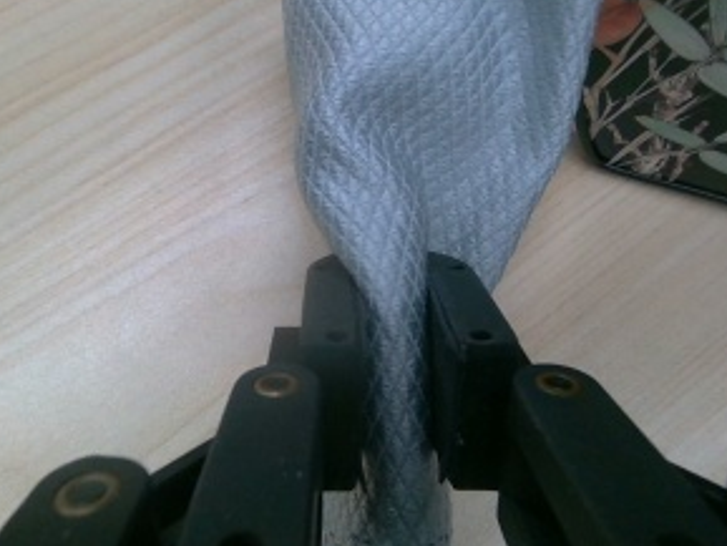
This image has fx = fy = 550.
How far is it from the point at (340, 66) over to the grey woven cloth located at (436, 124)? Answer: 18 millimetres.
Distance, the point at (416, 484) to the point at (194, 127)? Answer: 108 millimetres.
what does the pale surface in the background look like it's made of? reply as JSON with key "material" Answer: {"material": "wood or wood laminate"}
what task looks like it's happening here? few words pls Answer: gripping a cloth on a table
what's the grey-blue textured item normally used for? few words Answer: wiping and cleaning surfaces
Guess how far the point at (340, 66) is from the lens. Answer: 80 millimetres.
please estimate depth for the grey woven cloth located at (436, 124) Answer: 88 millimetres.
